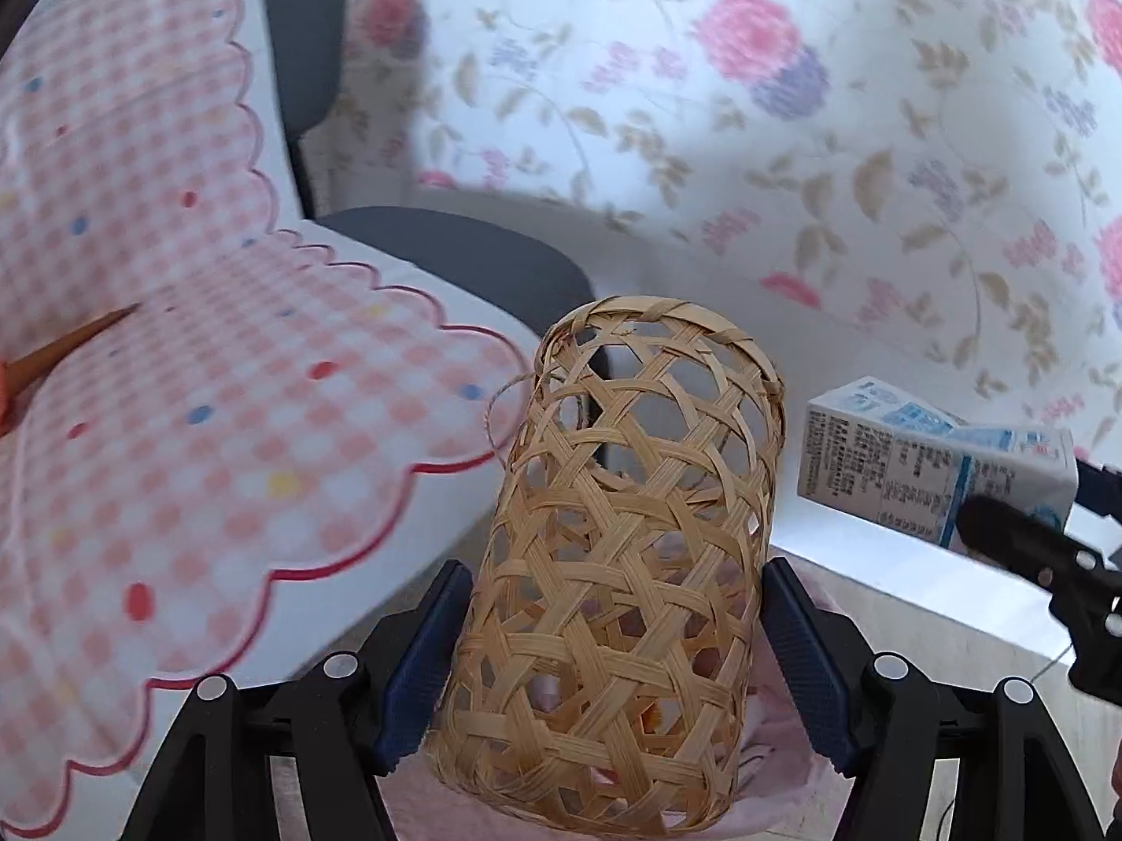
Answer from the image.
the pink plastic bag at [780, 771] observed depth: 33.8 centimeters
